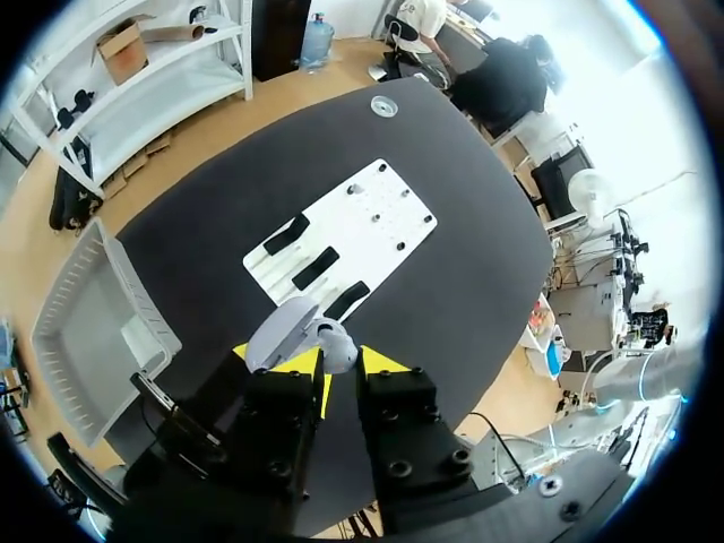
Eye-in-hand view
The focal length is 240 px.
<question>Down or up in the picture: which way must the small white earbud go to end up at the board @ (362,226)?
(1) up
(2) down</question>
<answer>1</answer>
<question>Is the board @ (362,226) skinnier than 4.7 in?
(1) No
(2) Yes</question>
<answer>1</answer>
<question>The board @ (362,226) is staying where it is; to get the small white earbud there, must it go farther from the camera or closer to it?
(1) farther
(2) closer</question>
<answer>1</answer>
